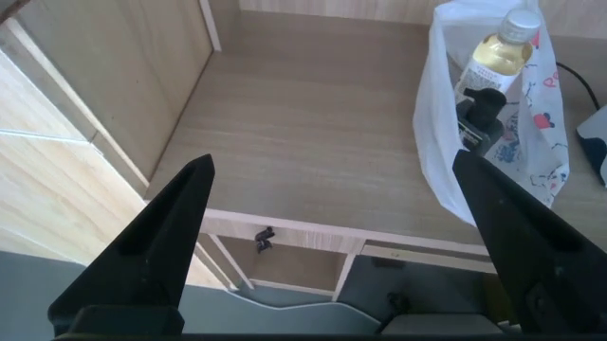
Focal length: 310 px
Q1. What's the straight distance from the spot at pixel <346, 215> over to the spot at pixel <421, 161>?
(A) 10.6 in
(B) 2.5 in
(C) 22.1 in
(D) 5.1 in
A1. D

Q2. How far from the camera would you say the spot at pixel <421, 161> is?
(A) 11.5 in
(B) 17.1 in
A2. B

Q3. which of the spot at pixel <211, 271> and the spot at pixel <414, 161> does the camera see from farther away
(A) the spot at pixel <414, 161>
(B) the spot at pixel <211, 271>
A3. B

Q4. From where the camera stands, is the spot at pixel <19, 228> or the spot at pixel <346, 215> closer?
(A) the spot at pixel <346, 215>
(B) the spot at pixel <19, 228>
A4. A

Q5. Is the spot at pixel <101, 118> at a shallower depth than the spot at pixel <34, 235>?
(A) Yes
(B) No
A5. A

